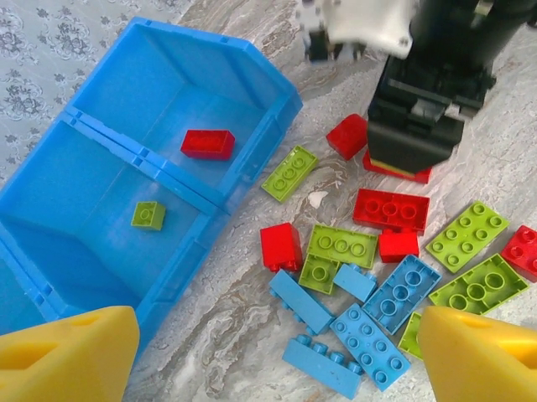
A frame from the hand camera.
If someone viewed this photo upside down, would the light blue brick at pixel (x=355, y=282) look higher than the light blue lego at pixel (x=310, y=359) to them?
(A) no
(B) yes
A
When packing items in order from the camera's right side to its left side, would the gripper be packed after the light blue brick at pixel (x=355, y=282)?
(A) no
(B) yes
B
